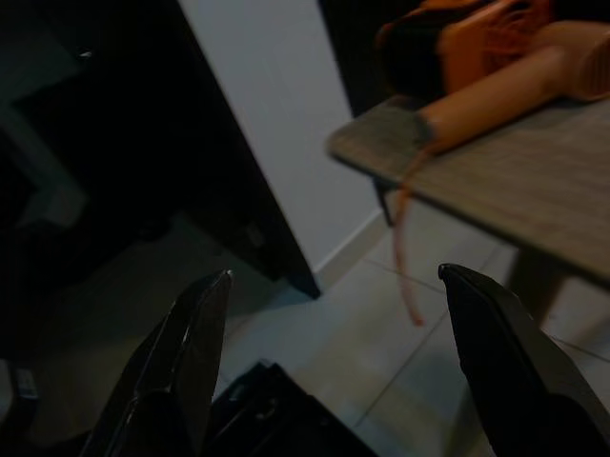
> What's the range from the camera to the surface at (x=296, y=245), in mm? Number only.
1172
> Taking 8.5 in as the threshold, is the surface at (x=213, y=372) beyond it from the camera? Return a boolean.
False
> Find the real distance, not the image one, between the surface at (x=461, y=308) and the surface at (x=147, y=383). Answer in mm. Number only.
73
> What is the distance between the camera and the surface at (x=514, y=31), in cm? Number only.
24.6
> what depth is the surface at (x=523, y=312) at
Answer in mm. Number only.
80
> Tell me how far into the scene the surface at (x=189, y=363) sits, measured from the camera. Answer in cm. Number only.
7.6
